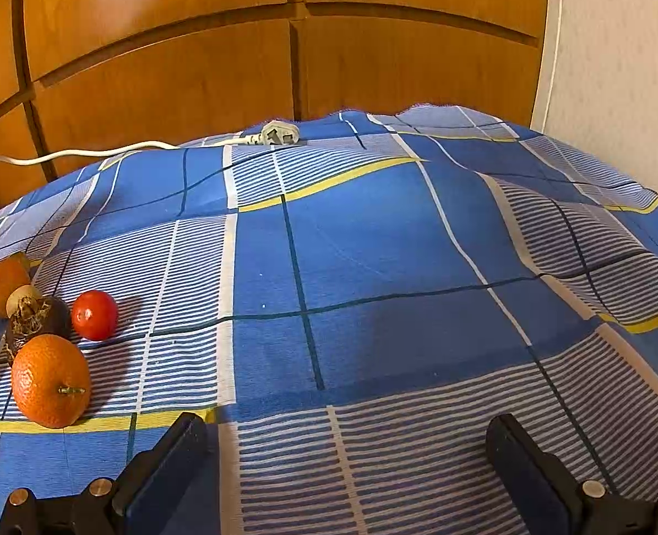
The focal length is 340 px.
The spot at (558, 345) has a depth from the camera of 13.0 centimetres.
The depth at the spot at (601, 516) is 3.9 centimetres.
From the lens, the spot at (321, 277) is about 17.4 centimetres away.
The depth of the spot at (154, 381) is 12.5 centimetres.
